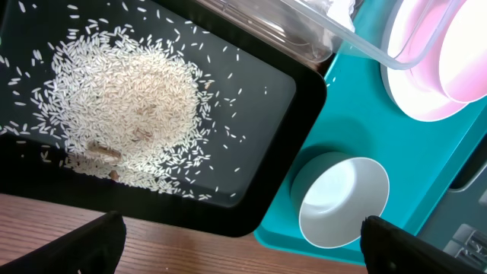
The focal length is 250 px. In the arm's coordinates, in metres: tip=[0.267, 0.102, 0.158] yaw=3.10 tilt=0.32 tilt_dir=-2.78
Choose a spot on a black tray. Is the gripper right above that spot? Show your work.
Black tray: at (278, 106)
Going straight down, the gripper lands at: (194, 118)
Error right in the picture ≈ 0.090 m
Error up in the picture ≈ 0.008 m
Picture right, in the arm's axes = (cos(yaw), sin(yaw)) = (cos(3.10), sin(3.10)) = (-0.999, 0.042)
Picture up, in the arm's axes = (-sin(yaw), cos(yaw)) = (-0.042, -0.999)
Move = error right × picture right + error up × picture up = 0.090 × (-0.999, 0.042) + 0.008 × (-0.042, -0.999) = (-0.090, -0.004) m
Target = tip + move = (0.267, 0.102) + (-0.090, -0.004) = (0.177, 0.098) m
Length of the move = √((-0.090)² + (-0.004)²) = 0.090 m
Lined up (within 0.02 m)? 0.090 ≥ 0.02, so no
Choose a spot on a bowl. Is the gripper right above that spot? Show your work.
Bowl: at (340, 183)
Going straight down, the gripper lands at: (194, 118)
Error right in the picture ≈ 0.185 m
Error up in the picture ≈ -0.099 m
Picture right, in the arm's axes = (cos(yaw), sin(yaw)) = (cos(3.10), sin(3.10)) = (-0.999, 0.042)
Picture up, in the arm's axes = (-sin(yaw), cos(yaw)) = (-0.042, -0.999)
Move = error right × picture right + error up × picture up = 0.185 × (-0.999, 0.042) + (-0.099) × (-0.042, -0.999) = (-0.181, 0.107) m
Target = tip + move = (0.267, 0.102) + (-0.181, 0.107) = (0.086, 0.209) m
Length of the move = √((-0.181)² + 0.107²) = 0.210 m
Lined up (within 0.02 m)? 0.210 ≥ 0.02, so no
